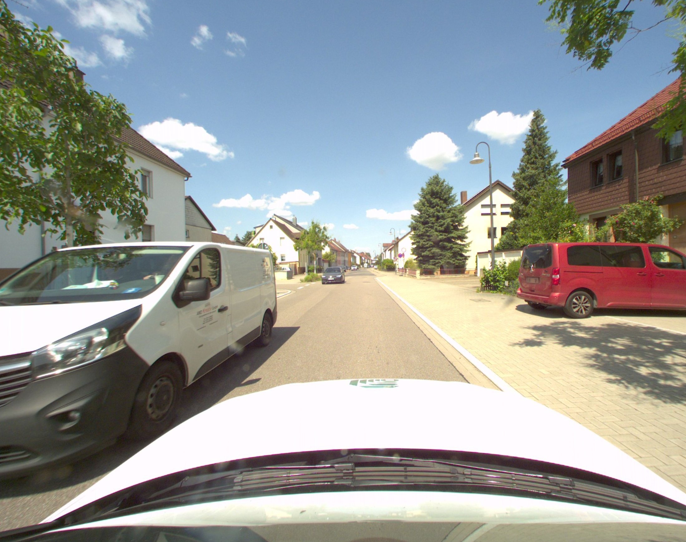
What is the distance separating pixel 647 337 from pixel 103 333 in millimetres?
7837

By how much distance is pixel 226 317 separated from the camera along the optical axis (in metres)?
4.42

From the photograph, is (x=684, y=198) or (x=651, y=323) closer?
(x=651, y=323)

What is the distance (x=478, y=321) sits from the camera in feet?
24.6

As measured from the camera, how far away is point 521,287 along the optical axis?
8381 millimetres

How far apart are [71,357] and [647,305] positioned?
1051 centimetres

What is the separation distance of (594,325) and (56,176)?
39.6ft

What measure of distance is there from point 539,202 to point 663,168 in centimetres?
432

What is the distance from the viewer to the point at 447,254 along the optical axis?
29617 millimetres

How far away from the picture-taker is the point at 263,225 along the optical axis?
55206mm

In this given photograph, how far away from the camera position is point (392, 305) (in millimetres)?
11541

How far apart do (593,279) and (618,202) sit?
22.5 ft

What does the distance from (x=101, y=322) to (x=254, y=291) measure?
264 centimetres

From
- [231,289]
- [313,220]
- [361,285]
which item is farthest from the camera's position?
[313,220]

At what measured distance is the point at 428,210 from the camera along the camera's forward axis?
29893 millimetres

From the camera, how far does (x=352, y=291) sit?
59.7ft

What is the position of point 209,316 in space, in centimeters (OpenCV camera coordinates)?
(-163, 56, 395)

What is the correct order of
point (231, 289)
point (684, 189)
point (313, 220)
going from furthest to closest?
point (313, 220) > point (684, 189) > point (231, 289)

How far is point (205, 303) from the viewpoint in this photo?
389 centimetres

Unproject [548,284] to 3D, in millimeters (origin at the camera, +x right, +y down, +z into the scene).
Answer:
(5181, 325, 7149)

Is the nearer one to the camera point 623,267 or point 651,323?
point 651,323

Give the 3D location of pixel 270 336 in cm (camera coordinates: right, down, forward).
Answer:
(-146, 133, 641)

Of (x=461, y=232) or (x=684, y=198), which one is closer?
(x=684, y=198)
